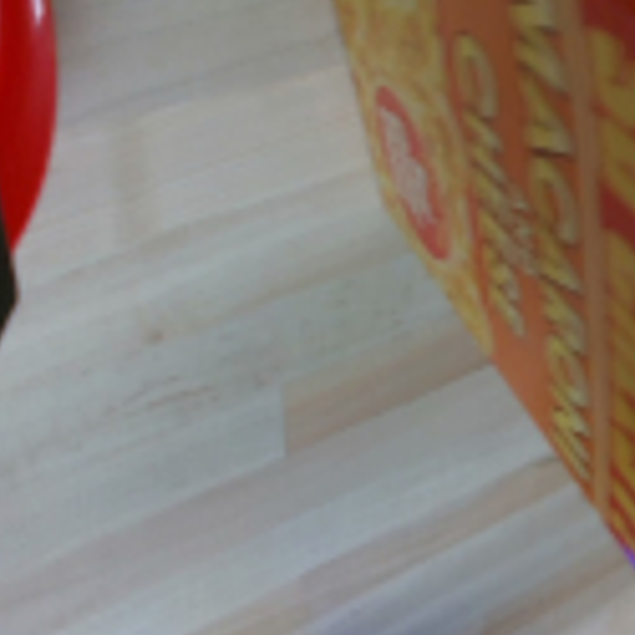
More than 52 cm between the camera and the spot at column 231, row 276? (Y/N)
N.
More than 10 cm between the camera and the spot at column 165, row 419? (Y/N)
Y.
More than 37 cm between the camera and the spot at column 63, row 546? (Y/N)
N.
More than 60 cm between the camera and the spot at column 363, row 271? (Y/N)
N.
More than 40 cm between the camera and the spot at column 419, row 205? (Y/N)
N.
